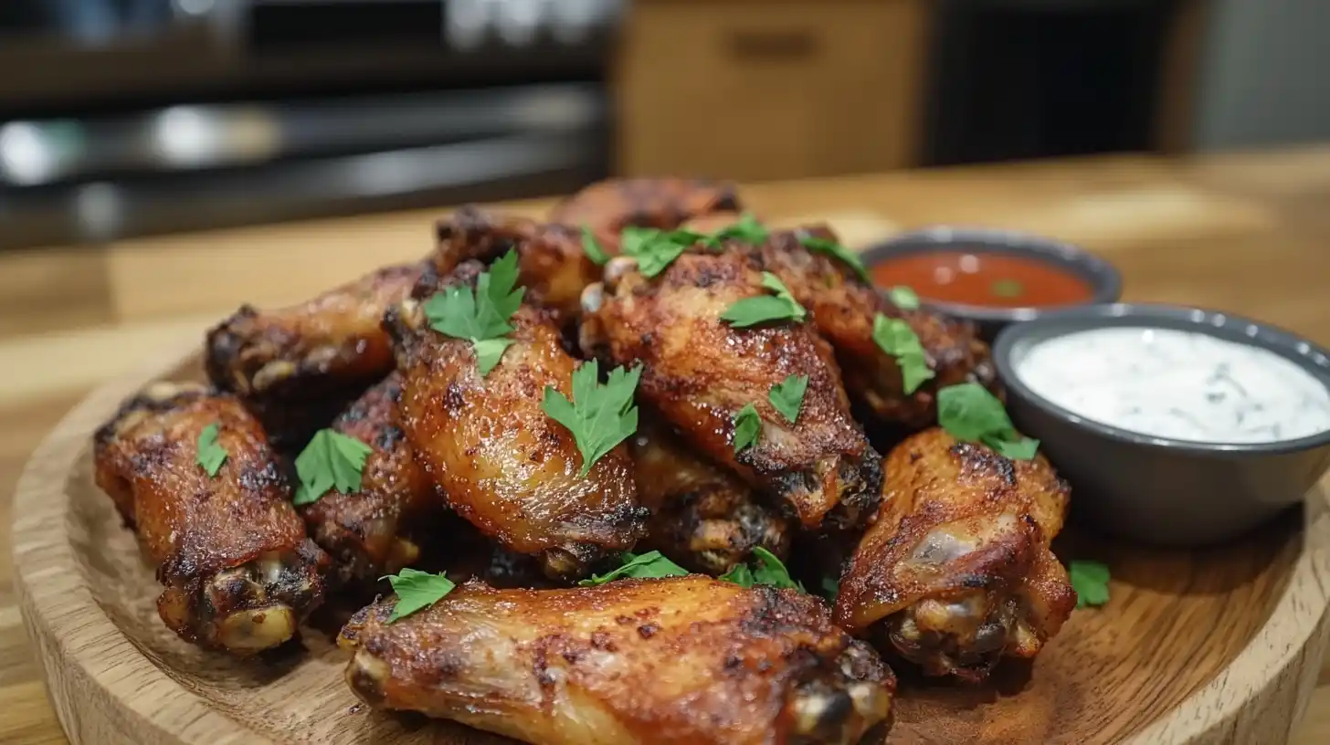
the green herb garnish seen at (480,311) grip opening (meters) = 0.019
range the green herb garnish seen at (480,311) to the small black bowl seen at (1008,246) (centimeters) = 19.0
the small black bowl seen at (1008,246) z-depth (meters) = 0.477
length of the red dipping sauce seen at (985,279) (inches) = 2.3
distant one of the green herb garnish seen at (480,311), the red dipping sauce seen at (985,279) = red dipping sauce
